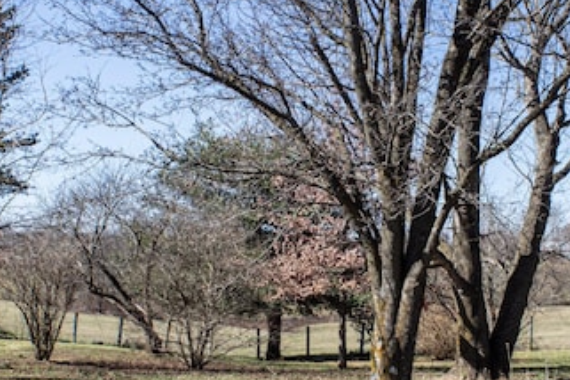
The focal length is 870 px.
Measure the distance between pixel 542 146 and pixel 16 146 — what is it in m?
7.94

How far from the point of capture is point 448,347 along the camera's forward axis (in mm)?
21741

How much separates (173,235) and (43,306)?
8.89ft

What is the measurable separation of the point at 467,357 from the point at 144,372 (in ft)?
18.1

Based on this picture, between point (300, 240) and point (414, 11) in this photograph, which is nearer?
point (414, 11)

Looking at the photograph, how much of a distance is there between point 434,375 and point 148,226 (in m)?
6.74

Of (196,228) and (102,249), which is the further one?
(102,249)

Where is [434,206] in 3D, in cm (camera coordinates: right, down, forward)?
(168, 19, 970)

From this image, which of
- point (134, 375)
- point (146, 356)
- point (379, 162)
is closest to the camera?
point (379, 162)

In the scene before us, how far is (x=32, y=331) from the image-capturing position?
16.5 m

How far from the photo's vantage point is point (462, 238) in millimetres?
13216

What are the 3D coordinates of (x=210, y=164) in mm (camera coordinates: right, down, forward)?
(-776, -268, 9230)

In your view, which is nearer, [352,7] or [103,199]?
[352,7]

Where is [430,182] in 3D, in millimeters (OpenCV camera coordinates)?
(1513, -83, 8971)

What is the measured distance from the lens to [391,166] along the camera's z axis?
29.4ft

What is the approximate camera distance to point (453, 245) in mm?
14094

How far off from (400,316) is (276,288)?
12297 millimetres

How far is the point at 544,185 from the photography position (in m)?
12.6

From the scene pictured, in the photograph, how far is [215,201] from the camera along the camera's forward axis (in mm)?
14246

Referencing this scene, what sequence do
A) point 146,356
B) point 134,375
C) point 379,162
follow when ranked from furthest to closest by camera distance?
point 146,356 > point 134,375 > point 379,162

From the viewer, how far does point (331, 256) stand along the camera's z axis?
19738 millimetres

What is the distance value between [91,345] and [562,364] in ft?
44.4

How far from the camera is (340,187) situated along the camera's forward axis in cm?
909
